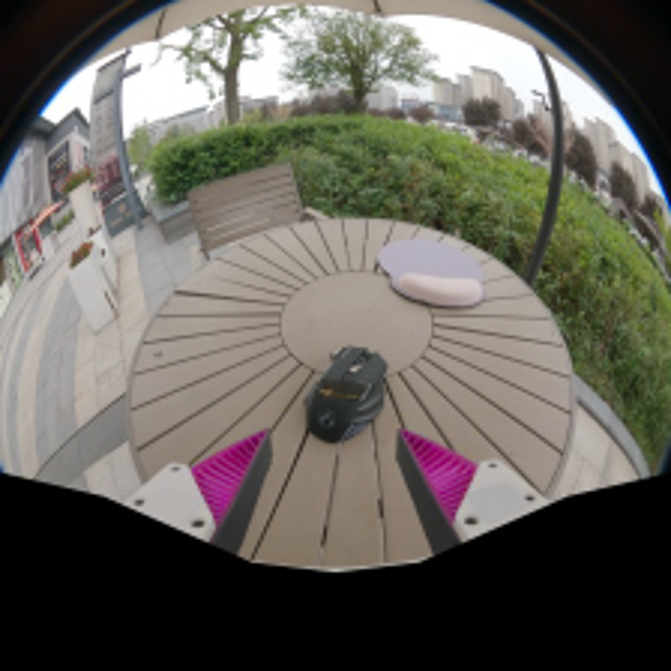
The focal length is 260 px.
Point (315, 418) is 20 mm above the table.
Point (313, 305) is 0 mm above the table.
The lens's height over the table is 287 mm.
